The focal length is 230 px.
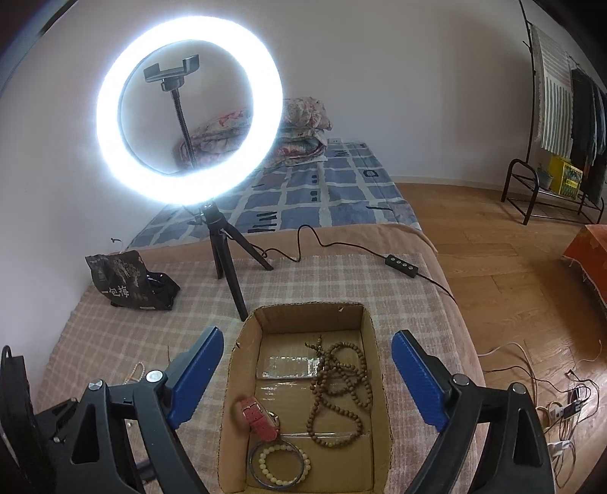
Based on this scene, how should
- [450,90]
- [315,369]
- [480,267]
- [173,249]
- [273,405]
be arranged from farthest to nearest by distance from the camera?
[450,90], [480,267], [173,249], [315,369], [273,405]

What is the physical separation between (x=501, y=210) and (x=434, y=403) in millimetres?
1771

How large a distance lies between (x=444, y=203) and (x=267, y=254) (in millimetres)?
1290

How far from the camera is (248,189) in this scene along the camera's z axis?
0.890m

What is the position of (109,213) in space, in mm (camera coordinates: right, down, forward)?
(-717, -185, 615)

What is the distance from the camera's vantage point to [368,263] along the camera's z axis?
1.516 ft

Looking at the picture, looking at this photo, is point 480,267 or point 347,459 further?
point 480,267

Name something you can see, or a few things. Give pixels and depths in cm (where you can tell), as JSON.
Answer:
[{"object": "glowing ring light", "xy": [188, 111]}, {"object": "red strap", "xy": [259, 418], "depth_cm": 21.0}, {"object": "box", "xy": [379, 380], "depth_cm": 23.2}]

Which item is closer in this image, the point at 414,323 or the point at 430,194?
the point at 414,323

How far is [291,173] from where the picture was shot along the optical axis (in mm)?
979

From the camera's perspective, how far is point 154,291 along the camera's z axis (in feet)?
1.275

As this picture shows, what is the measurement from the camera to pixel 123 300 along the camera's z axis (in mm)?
426

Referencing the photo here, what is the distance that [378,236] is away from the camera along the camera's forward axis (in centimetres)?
52.6

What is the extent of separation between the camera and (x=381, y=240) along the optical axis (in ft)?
1.686

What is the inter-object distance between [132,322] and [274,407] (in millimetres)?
374

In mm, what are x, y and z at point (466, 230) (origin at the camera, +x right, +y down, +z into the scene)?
(882, -185, 1050)

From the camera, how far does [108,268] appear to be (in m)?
0.381

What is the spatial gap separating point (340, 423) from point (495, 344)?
2.277 ft
